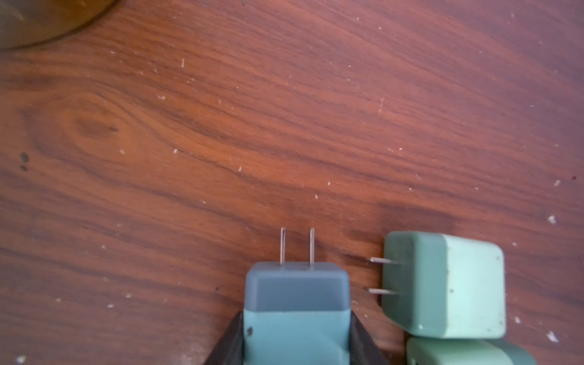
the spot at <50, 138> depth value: 3.8 in
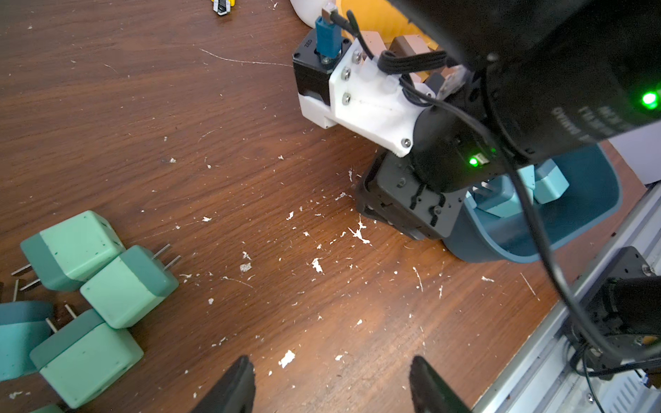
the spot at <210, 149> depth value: 9.9 in
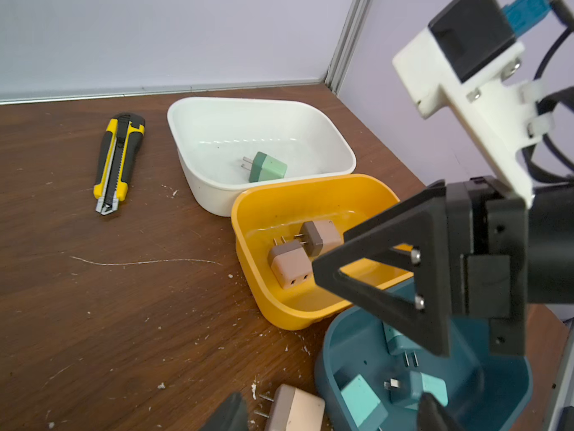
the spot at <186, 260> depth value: 13.4 in
